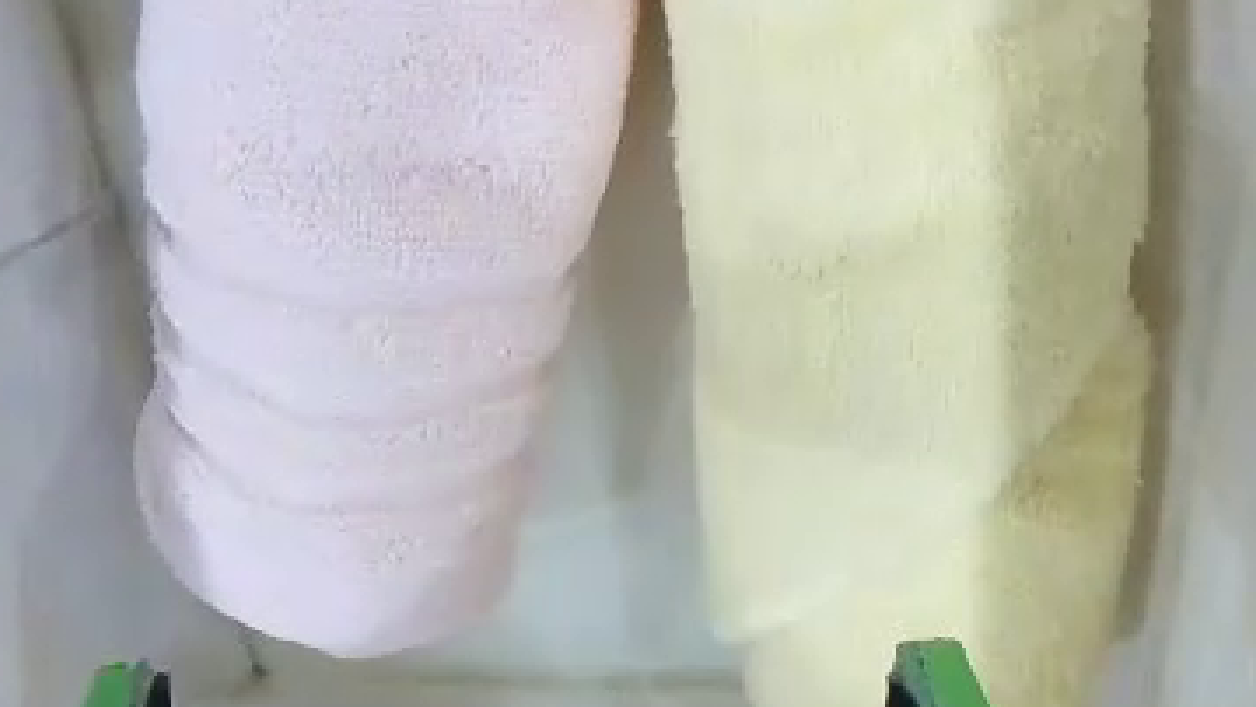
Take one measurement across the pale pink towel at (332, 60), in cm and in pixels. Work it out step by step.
Physical size ≈ 7.5 cm
Edge pixels: (137, 57), (627, 67)
Size in pixels = √((627 - 137)² + (67 - 57)²) = 490 px
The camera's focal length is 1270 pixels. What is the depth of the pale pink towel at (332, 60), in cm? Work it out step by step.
Depth = focal length × physical size / size in pixels = 1270 × 7.5 / 490 = 19.4 cm
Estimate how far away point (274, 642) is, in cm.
31.6
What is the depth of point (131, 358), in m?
0.274
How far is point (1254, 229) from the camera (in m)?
0.148
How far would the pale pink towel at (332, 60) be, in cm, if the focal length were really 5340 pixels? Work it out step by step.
Depth = focal length × physical size / size in pixels = 5340 × 7.5 / 490 = 81.7 cm
